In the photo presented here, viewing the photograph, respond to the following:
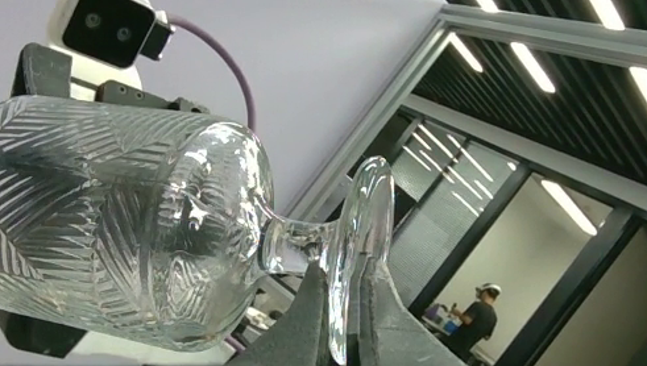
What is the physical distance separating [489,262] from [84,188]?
4.465 m

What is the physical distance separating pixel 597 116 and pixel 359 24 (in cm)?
331.8

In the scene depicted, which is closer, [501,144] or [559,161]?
[559,161]

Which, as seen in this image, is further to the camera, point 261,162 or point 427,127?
point 427,127

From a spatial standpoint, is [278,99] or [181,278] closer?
[181,278]

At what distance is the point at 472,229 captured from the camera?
4.478m

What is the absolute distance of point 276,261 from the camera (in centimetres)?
15.4

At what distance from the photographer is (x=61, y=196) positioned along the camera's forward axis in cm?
14.4

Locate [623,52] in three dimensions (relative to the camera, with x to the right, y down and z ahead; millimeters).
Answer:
(325, -142, 601)

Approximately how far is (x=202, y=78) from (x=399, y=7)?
0.310 meters

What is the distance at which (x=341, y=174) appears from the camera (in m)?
0.890

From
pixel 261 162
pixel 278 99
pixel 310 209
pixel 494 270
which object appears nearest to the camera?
pixel 261 162

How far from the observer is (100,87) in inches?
12.56

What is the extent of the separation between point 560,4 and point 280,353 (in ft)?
10.255

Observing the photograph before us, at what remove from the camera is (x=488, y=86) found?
14.496 ft

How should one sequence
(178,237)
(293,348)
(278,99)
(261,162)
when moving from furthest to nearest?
1. (278,99)
2. (261,162)
3. (178,237)
4. (293,348)

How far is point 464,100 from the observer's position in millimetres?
4970

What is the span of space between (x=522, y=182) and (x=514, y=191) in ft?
0.346

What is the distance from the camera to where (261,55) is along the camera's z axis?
78.3 cm

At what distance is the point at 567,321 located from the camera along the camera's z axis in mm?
3968

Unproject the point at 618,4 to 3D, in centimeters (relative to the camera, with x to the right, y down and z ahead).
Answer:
(131.1, -79.2, 247.5)

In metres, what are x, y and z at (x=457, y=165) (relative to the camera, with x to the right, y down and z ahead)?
(1.147, -0.149, 4.814)

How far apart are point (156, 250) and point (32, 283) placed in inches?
1.49
